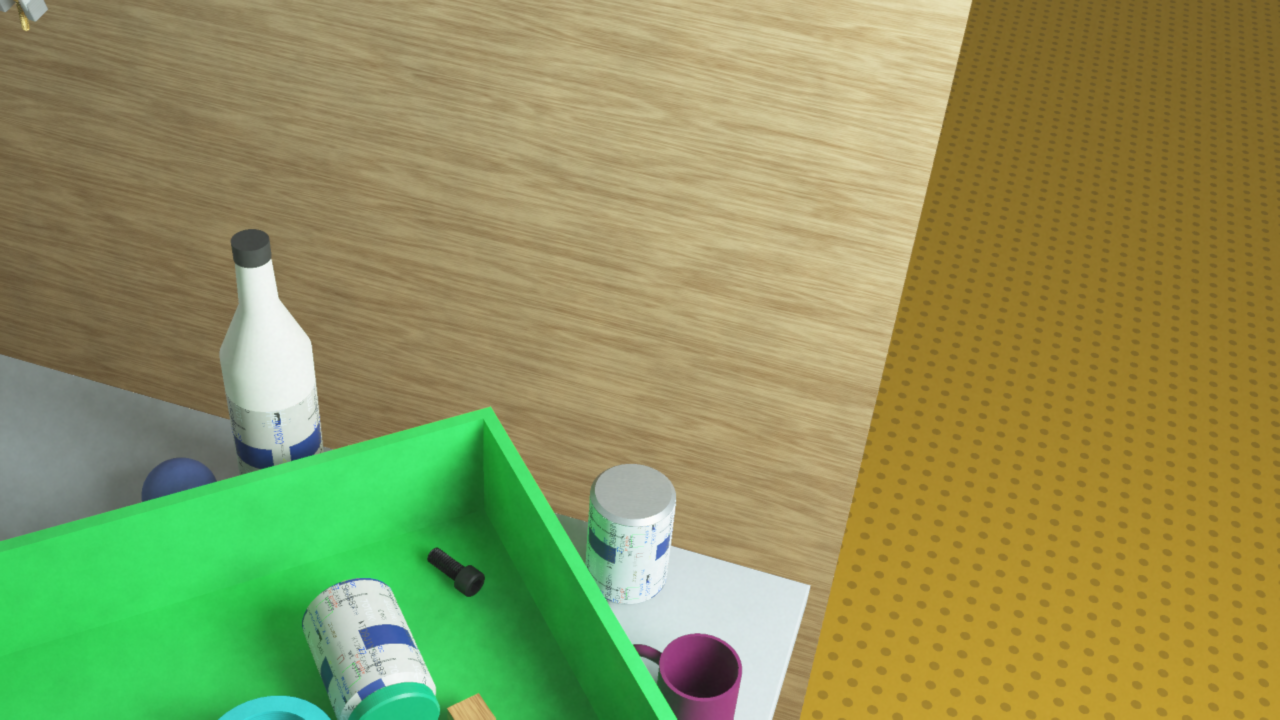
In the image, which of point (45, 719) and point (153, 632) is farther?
point (153, 632)

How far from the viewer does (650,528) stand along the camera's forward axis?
1168mm

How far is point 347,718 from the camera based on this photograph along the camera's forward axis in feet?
3.492

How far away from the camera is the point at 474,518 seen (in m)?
1.295

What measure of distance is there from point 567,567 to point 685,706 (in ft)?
0.470

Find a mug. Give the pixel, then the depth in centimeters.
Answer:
(697, 676), 114.8 centimeters

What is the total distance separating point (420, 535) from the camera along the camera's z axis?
1.275 meters

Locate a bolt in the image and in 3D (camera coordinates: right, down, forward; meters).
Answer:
[456,571], at (-0.162, 0.186, 1.222)

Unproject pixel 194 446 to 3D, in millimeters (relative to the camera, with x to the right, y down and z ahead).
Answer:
(-432, 84, 1346)

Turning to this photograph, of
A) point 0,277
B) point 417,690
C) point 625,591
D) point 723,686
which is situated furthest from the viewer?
point 0,277

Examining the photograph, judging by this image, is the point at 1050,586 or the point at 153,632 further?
the point at 1050,586

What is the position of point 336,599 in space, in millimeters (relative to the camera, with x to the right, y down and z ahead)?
(-244, 193, 1116)

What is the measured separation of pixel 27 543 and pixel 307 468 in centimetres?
22.2

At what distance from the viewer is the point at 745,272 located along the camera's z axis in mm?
1433

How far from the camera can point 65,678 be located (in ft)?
3.713

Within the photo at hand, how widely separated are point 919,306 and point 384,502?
5.605ft

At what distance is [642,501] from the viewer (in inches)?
46.40

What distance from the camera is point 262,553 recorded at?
3.963 feet

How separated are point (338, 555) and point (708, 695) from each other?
0.357 metres
